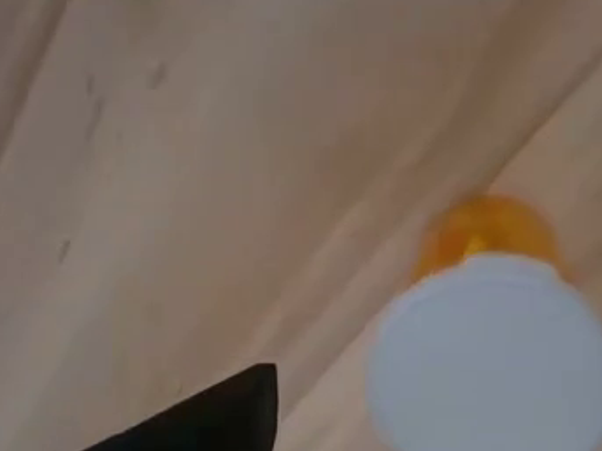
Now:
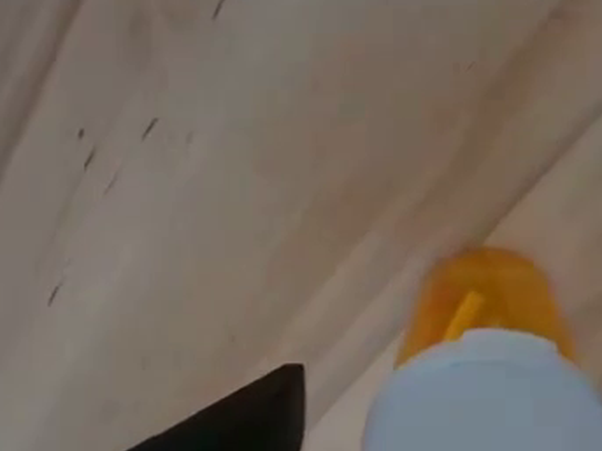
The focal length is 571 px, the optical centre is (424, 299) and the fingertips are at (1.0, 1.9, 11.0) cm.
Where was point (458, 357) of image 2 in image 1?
[463, 278]
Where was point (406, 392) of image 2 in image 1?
[412, 314]
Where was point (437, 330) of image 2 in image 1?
[441, 266]
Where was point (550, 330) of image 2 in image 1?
[551, 260]
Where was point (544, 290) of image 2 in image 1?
[546, 237]
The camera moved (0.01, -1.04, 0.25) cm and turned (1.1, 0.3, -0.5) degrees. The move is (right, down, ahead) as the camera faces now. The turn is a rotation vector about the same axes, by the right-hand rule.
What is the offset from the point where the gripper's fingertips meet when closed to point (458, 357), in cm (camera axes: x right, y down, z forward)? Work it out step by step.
Same point in image 1: (463, 278)
Lens distortion: small
With the camera's turn undone = (463, 278) rotated by (-1.1, -0.3, 0.5) degrees = (460, 289)
Shift in y = 289 − 357 = -68 px
Pixels from centre = 289 − 299 = -10 px
Depth = (focal length × move down − pixels from centre × move ahead) ÷ shift = (571 × (-1.04) − (-10) × 0.25) ÷ (-68) = (-593.84 − (-2.5)) ÷ (-68) = -591.34 ÷ (-68) = 8.7 cm
Right of the camera = (x − centre x) × depth ÷ focal length = (458 − 424) × 8.7 ÷ 571 = 0.5 cm
Down from the camera = (y − centre y) × depth ÷ focal length = (357 − 299) × 8.7 ÷ 571 = 0.9 cm
Offset = (right, down, depth) − fingertips = (0.5, 0.9, 8.7) − (1.0, 1.9, 11.0) = (-0.5, -1.0, -2.3) cm
Between the fingers? maybe
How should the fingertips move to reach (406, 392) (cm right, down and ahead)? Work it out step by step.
Same point in image 1: (412, 314)
Lens distortion: small
With the camera's turn undone = (412, 314) rotated by (-1.1, -0.3, 0.5) degrees = (409, 325)
Shift in y = 325 − 392 = -67 px
Pixels from centre = 325 − 299 = 26 px
Depth = (focal length × move down − pixels from centre × move ahead) ÷ shift = (571 × (-1.04) − 26 × 0.25) ÷ (-67) = (-593.84 − 6.5) ÷ (-67) = -600.34 ÷ (-67) = 9.0 cm
Right of the camera = (x − centre x) × depth ÷ focal length = (406 − 424) × 9.0 ÷ 571 = -0.3 cm
Down from the camera = (y − centre y) × depth ÷ focal length = (392 − 299) × 9.0 ÷ 571 = 1.5 cm
Offset = (right, down, depth) − fingertips = (-0.3, 1.5, 9.0) − (1.0, 1.9, 11.0) = (-1.3, -0.4, -2.0) cm
Between the fingers? maybe
